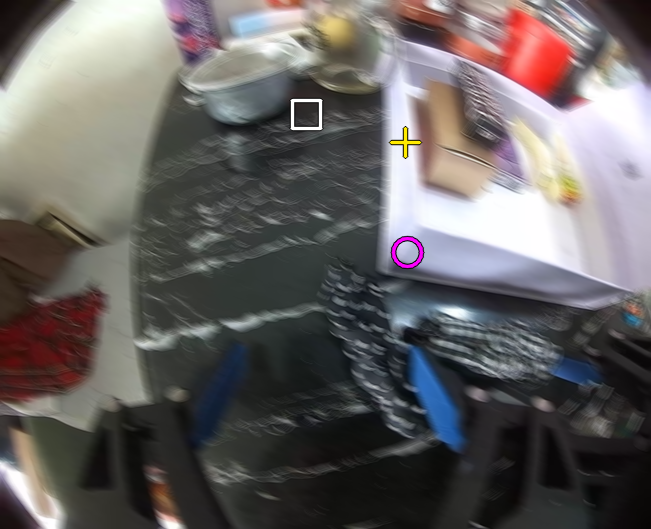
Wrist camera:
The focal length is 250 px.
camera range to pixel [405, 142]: 12.0 centimetres
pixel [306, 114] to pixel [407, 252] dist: 15.6 centimetres
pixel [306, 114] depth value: 18.3 centimetres
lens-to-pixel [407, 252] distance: 11.2 centimetres
